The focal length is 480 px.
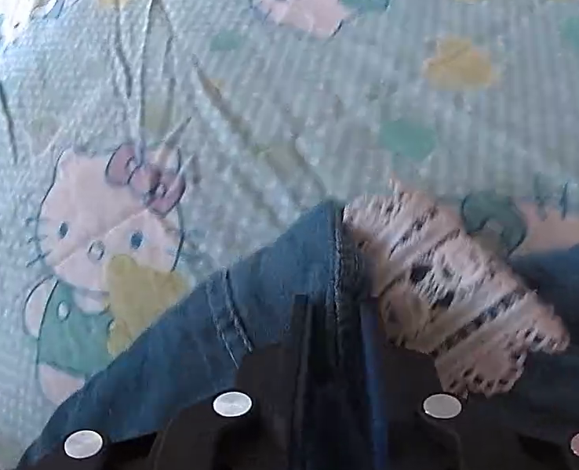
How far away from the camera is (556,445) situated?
0.210 feet

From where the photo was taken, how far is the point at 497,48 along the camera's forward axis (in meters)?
0.188

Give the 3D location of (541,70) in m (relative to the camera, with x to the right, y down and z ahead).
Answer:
(0.108, -0.069, 0.177)

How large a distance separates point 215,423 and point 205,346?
6.2 centimetres

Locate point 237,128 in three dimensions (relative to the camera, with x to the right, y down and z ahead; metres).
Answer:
(-0.023, -0.045, 0.203)

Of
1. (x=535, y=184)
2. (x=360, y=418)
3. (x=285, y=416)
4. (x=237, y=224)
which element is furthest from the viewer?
(x=237, y=224)

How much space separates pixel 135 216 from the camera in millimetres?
196

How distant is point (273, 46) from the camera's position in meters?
0.220

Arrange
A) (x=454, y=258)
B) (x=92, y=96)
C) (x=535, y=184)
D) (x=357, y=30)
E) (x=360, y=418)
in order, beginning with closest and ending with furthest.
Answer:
1. (x=360, y=418)
2. (x=454, y=258)
3. (x=535, y=184)
4. (x=357, y=30)
5. (x=92, y=96)

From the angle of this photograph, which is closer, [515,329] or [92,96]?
[515,329]

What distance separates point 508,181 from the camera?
0.164 m

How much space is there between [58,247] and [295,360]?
0.153 metres

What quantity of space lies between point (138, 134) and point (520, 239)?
0.170 m

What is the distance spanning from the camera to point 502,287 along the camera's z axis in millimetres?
117

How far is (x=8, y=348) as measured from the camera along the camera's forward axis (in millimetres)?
192

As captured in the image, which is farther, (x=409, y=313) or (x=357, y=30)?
(x=357, y=30)

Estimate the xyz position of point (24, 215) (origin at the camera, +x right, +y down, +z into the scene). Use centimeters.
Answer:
(-13.3, -0.7, 21.5)

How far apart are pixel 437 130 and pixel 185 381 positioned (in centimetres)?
13.1

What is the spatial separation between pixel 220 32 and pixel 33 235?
13.9 cm

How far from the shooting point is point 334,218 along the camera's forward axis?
0.137 m

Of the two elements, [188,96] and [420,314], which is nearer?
[420,314]

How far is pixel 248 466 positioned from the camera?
0.069m

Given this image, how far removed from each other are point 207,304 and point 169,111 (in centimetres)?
11.5
